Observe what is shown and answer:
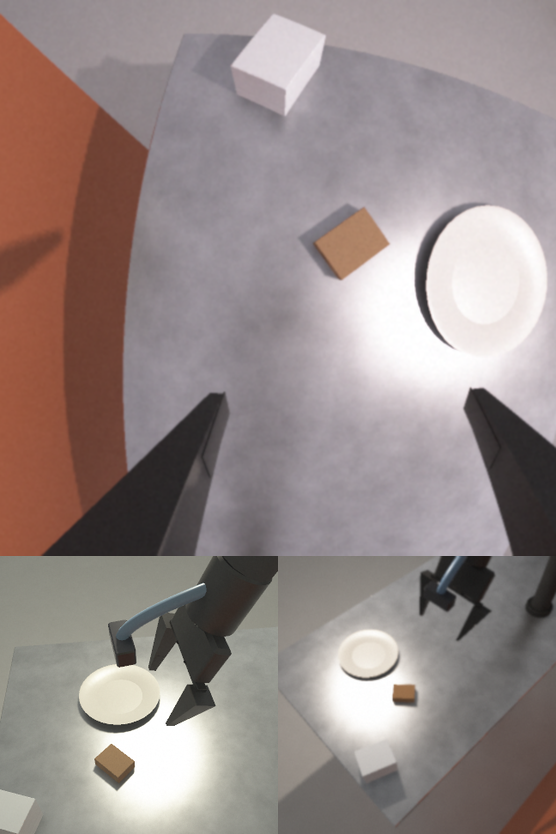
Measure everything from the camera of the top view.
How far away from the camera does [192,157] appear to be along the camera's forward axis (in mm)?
358

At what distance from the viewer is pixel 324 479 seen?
1.210 feet

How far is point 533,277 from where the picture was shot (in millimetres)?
347

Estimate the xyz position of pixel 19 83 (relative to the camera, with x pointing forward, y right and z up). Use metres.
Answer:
(0.361, -0.405, 0.290)

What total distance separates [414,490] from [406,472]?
37mm

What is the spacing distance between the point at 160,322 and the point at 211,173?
172mm

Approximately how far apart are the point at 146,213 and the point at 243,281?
0.13 m

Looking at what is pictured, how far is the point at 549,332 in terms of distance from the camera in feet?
1.18

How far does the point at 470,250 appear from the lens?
35.5cm

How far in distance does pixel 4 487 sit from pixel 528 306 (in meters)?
0.87

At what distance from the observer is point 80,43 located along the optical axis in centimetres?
110.5

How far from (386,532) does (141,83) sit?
1492 millimetres

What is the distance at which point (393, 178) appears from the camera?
357 mm

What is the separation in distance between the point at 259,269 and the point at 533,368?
1.272 feet

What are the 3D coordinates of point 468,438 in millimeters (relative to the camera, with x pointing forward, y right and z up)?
(366, 245, -214)

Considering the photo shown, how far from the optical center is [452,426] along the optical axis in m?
0.37

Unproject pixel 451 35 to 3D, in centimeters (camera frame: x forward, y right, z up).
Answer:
(109.0, 72.2, 106.8)

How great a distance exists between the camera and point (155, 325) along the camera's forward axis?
0.36m
